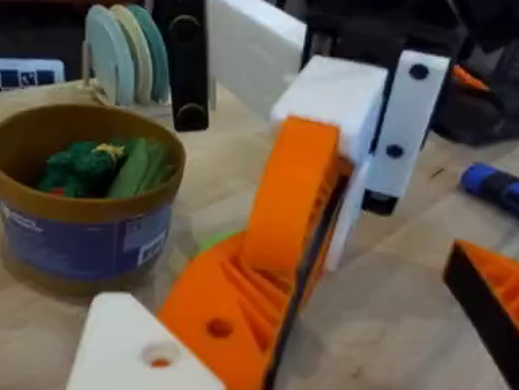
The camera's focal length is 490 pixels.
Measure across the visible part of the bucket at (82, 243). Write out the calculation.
Actual span ~ 14.8 cm
Edge pixels: (85, 105), (85, 293)
Span in the image = 293 - 105 = 188 px
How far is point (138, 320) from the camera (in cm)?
17.0
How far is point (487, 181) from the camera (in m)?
0.593
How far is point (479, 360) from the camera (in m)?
0.390
